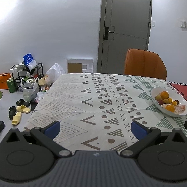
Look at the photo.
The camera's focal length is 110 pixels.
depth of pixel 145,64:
0.89 metres
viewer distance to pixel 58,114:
0.32 metres
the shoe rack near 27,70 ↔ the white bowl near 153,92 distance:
1.91 metres
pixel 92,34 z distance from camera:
1.55 metres
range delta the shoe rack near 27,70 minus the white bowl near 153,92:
1.19 metres
